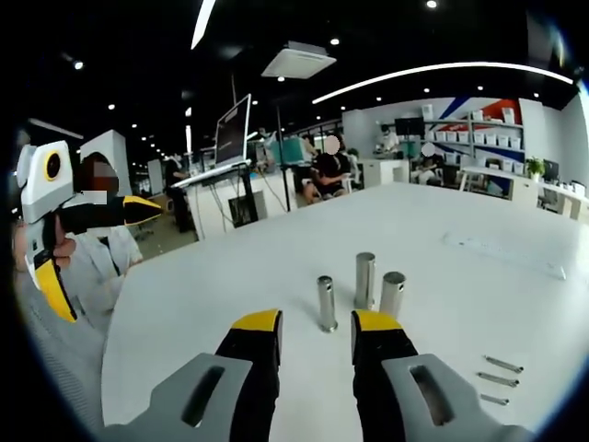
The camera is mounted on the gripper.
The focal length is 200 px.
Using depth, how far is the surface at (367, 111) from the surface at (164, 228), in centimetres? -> 625.9
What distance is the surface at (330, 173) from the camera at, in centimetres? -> 239.1
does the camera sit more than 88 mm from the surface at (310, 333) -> yes
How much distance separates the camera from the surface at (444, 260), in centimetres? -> 25.0
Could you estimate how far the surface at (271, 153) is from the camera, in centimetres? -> 193.4
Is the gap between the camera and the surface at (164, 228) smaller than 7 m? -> yes
